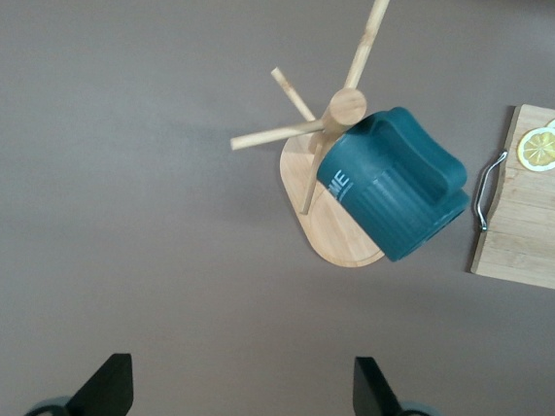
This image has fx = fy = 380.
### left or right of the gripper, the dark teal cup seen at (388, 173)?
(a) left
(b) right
b

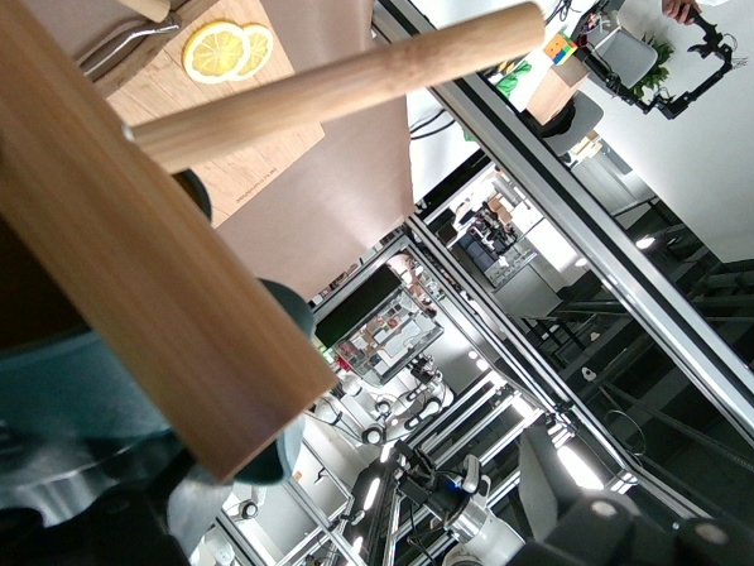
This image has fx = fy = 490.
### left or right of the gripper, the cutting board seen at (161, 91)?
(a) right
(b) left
b

